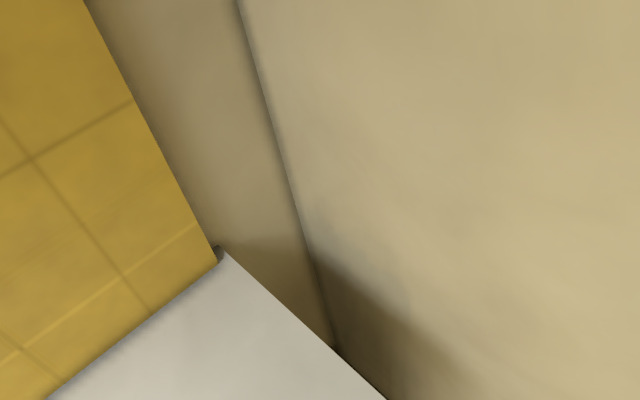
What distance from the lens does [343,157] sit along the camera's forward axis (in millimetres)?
955

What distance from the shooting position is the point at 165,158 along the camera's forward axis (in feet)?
3.14

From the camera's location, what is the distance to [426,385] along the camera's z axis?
1378 millimetres

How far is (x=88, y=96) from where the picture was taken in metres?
0.75

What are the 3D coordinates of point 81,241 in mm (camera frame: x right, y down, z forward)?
(-411, 72, 859)

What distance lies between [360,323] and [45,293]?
35.07 inches

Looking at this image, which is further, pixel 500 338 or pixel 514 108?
pixel 500 338

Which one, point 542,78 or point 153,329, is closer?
point 542,78

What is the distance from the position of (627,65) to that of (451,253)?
0.47m

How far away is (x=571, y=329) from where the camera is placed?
2.444 ft

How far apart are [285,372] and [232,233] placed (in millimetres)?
383

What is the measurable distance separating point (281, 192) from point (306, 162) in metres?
0.17

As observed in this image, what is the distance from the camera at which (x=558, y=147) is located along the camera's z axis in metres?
0.56

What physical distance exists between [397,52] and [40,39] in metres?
0.48

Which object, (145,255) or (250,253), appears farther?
(250,253)

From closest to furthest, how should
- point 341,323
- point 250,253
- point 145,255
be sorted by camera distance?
point 145,255
point 250,253
point 341,323

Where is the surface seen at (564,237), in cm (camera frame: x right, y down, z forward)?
(31.5, 4.8, 64.2)

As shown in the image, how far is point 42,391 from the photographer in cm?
95.3

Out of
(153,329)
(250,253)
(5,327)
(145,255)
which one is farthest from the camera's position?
(250,253)

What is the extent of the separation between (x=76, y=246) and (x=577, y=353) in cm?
83.6

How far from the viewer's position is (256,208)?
120.4 centimetres

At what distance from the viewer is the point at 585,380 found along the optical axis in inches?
31.35

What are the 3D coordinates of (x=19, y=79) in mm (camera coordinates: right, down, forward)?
(-408, -164, 676)
